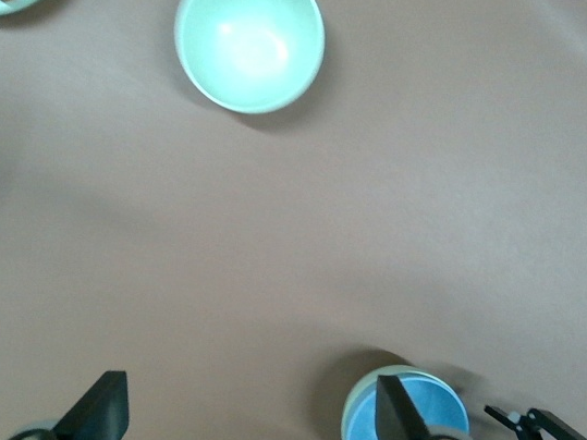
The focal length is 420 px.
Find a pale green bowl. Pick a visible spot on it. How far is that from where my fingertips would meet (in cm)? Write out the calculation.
Where the fingertips would meet: pixel (252, 397), depth ≈ 16.4 cm
Pale green bowl: pixel (249, 26), depth ≈ 42.5 cm
Forward = object depth - fingertip depth = 42.5 - 16.4 = 26.1 cm
Right of the fingertips ≈ -1.9 cm
Down from the fingertips ≈ -27.6 cm
Distance = √(forward² + right² + down²) = √(26.1² + (-1.9)² + (-27.6)²) = 38.0 cm
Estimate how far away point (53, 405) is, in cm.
50.0
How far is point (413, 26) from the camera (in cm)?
43.8
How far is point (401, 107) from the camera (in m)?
0.450
